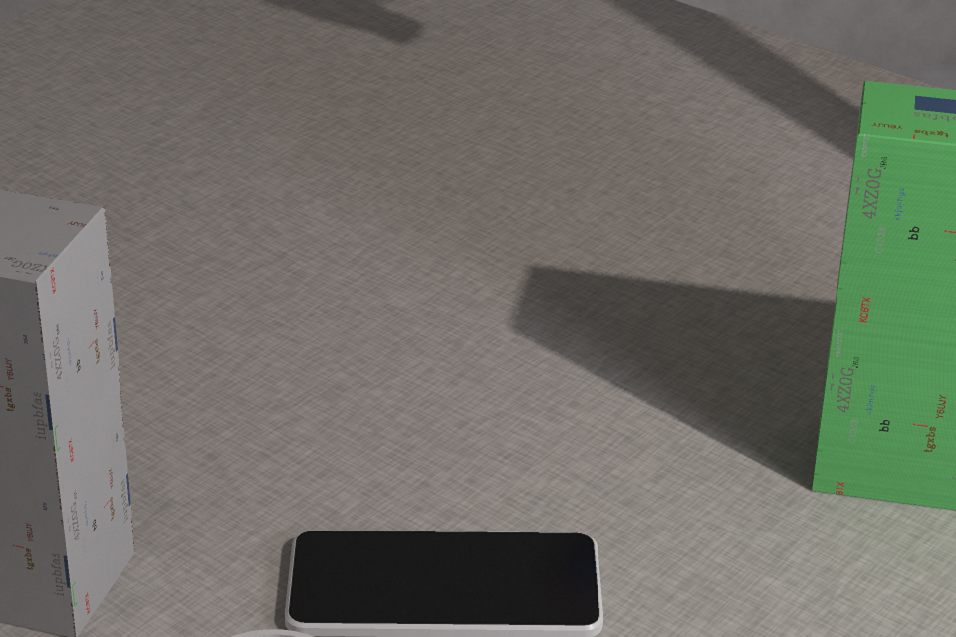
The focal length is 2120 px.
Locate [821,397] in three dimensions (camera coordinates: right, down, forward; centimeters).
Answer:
(19.3, 4.5, 119.1)

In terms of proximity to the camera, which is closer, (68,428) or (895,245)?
(68,428)

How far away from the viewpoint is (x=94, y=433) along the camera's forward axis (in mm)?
987

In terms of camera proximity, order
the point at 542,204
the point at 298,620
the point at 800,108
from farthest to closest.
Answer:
the point at 800,108, the point at 542,204, the point at 298,620

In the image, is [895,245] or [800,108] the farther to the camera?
[800,108]

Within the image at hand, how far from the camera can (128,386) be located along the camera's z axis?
3.895 feet

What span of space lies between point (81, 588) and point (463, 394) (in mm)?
271

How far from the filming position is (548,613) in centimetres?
101.9

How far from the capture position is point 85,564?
39.51 inches

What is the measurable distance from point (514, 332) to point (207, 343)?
0.18 metres

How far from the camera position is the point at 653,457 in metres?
1.14

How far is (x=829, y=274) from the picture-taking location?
1.30 metres

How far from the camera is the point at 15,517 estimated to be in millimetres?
977

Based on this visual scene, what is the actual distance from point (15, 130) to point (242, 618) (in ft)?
1.76

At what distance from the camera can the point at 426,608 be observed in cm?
102.0

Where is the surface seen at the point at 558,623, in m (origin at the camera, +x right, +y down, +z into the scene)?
(0.038, 0.146, 1.013)

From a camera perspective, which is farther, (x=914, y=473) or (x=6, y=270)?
(x=914, y=473)

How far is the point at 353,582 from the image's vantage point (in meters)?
1.03

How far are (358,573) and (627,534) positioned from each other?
14.3 centimetres

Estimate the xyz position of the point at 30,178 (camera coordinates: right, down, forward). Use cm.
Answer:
(-29.3, -9.2, 138.5)

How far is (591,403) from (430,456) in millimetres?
102

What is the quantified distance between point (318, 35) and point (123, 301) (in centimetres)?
38.4

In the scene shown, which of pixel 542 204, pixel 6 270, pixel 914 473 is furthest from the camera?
pixel 542 204
